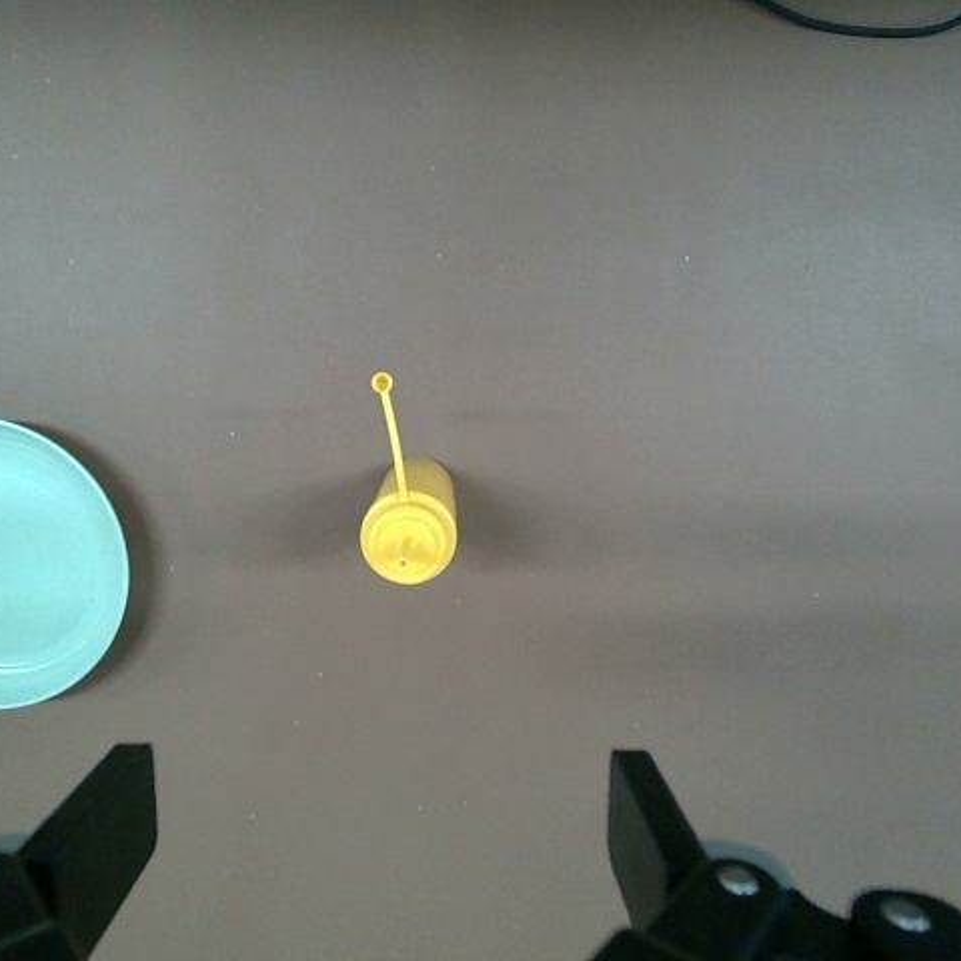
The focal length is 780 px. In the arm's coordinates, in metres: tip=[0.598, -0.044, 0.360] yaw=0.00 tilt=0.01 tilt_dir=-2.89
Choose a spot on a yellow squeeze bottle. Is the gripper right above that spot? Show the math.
Yellow squeeze bottle: pixel (409, 521)
Going straight down, the gripper lands at: (418, 559)
Gap right in the image ≈ -0.004 m
Gap up in the image ≈ 0.017 m
Image right, in the arm's axes = (cos(yaw), sin(yaw)) = (cos(0.00), sin(0.00)) = (1.000, 0.000)
Image up, in the arm's axes = (-sin(yaw), cos(yaw)) = (0.000, 1.000)
Move = gap right * image right + gap up * image up = -0.004 * (1.000, 0.000) + 0.017 * (0.000, 1.000) = (-0.004, 0.017) m
New position = tip + move = (0.598, -0.044) + (-0.004, 0.017) = (0.594, -0.027) m
Distance to move = sqrt((-0.004)^2 + 0.017^2) = 0.017 m
Lined up (within 0.02 m)? 0.017 < 0.02, so yes
